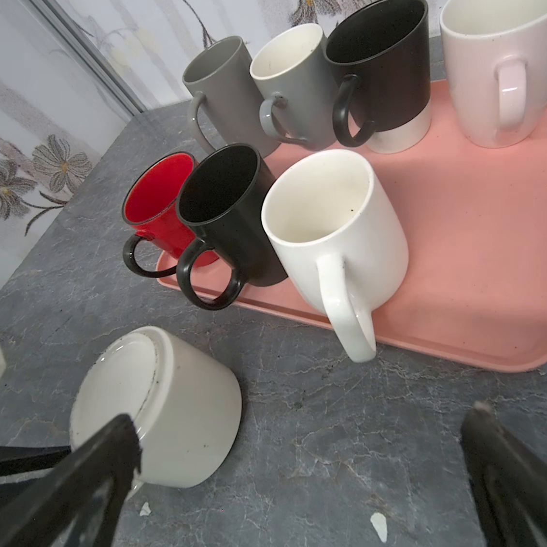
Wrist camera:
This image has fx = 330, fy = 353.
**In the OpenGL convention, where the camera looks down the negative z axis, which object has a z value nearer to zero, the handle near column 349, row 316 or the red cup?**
the handle

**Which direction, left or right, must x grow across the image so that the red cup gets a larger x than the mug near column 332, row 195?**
left

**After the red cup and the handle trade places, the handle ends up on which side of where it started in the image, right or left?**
left

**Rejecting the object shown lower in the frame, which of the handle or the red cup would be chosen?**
the red cup

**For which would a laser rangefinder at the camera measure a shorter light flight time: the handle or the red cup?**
the handle

